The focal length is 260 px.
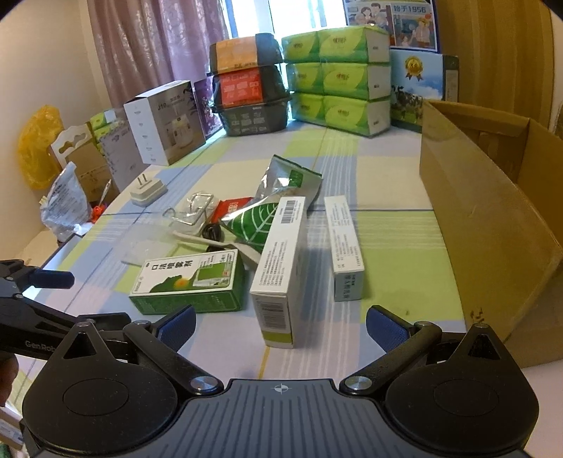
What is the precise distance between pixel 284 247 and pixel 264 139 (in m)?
0.48

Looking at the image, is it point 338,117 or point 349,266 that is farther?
point 338,117

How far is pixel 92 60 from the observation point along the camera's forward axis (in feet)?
4.21

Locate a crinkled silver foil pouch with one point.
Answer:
(275,199)

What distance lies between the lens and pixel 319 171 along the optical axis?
0.44m

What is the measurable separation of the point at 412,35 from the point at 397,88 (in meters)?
0.15

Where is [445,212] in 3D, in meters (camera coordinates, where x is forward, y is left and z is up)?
(0.262, -0.193, 0.036)

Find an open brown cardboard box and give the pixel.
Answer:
(486, 211)

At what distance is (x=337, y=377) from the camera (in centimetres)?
18.2

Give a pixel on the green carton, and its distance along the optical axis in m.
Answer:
[192,278], 0.245 m

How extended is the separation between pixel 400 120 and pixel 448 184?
40.2 centimetres

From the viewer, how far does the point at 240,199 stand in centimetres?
37.3

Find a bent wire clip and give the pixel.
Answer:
[195, 208]

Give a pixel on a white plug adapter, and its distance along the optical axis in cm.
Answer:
[148, 190], 44.3 cm

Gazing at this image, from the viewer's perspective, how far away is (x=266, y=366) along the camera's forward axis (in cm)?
19.8

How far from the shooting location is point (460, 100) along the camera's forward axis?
1.789ft

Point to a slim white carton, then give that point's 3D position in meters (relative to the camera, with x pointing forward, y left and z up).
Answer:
(343,247), at (0.238, -0.059, -0.003)

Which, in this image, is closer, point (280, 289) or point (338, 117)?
point (280, 289)

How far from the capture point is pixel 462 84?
0.51 m

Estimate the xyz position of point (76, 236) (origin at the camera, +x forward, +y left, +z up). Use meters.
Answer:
(0.783, 0.765, 0.029)

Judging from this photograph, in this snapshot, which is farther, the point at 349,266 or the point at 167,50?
the point at 167,50

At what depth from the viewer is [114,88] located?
1.42 metres

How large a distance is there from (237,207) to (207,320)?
17.1 centimetres
